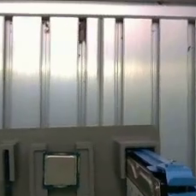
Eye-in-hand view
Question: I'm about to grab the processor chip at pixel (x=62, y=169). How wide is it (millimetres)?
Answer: 34 mm

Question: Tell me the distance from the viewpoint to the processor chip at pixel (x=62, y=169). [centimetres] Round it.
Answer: 34 cm

